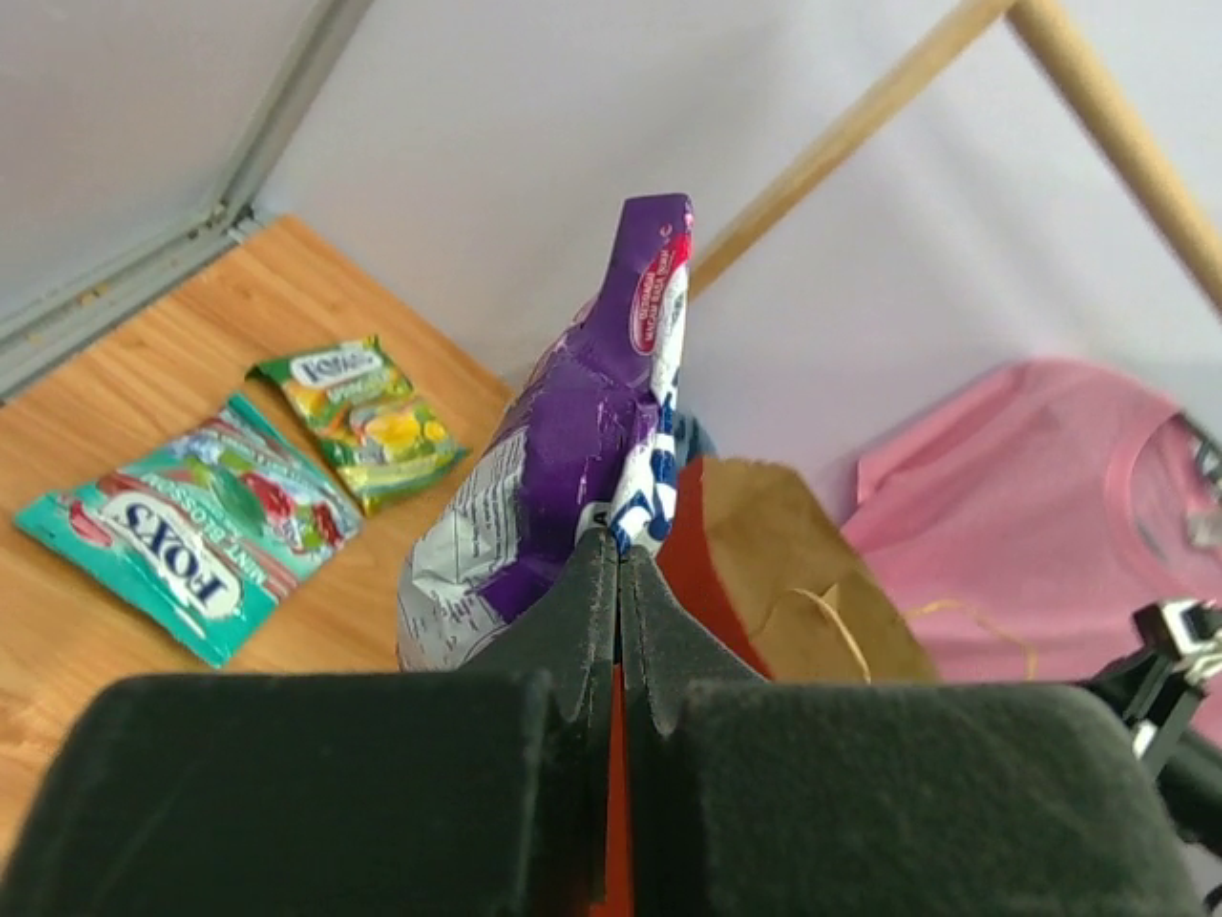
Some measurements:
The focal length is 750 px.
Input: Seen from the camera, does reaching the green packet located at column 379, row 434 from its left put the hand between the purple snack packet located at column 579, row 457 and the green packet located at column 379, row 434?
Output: No
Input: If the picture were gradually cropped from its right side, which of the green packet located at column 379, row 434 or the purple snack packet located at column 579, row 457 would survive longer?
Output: The green packet
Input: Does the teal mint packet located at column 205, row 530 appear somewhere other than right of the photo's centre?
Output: Yes
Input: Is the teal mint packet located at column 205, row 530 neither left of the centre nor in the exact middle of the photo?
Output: No
